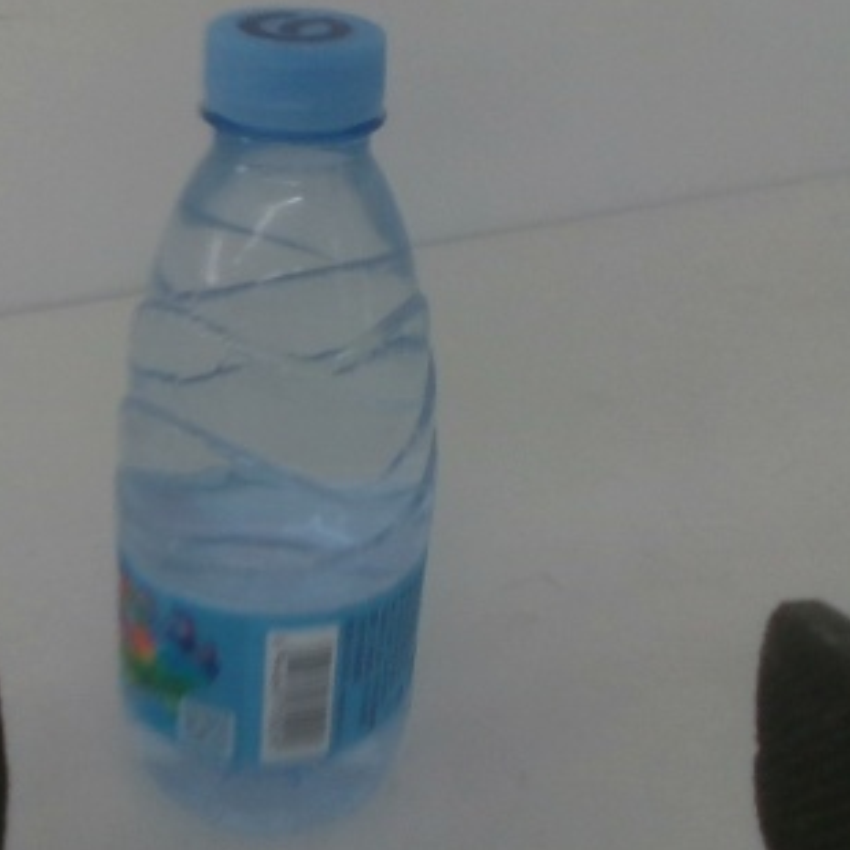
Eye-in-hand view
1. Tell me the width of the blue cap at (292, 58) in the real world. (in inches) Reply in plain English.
Edge to edge, the blue cap at (292, 58) spans 1.2 inches.
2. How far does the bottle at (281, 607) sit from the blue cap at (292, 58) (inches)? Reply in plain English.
distance from the blue cap at (292, 58) to the bottle at (281, 607) is roughly 4.1 inches
